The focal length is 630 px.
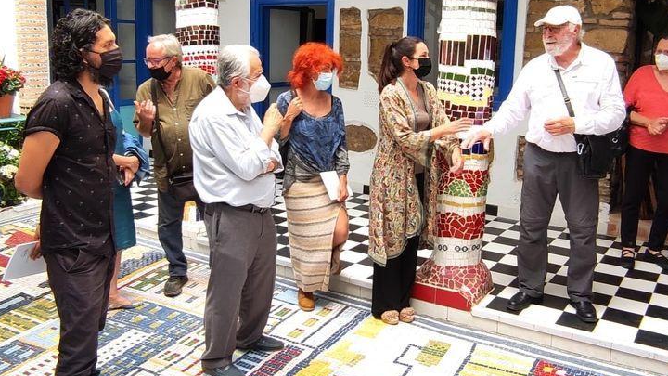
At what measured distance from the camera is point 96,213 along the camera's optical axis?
2.79 m

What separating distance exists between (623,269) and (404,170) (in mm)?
2146

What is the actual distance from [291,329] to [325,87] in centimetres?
154

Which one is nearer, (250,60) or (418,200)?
(250,60)

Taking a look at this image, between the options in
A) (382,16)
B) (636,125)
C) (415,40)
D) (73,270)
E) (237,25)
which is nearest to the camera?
(73,270)

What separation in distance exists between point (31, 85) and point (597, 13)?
592 cm

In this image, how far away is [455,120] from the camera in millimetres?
3977

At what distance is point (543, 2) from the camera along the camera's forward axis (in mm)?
5756

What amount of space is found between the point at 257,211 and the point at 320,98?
0.98 meters

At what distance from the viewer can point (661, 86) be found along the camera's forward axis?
186 inches

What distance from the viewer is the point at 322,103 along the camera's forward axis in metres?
4.00

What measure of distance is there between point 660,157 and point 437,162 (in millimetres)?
1986

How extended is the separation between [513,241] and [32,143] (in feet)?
13.5

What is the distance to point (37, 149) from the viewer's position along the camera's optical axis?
2.59m

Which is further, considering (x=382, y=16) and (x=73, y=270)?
(x=382, y=16)

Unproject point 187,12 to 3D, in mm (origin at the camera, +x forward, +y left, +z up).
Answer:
(5528, 1237, 1508)

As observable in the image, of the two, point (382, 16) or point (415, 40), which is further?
point (382, 16)

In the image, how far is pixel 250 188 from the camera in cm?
325

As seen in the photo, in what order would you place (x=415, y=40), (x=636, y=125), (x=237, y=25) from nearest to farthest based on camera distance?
(x=415, y=40) → (x=636, y=125) → (x=237, y=25)

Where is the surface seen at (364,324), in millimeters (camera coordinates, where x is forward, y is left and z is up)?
(4159, -205, -878)

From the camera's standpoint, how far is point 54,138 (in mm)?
2606

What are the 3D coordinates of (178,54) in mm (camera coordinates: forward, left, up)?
(4201, 994, 870)

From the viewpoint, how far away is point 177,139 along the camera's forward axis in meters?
4.25
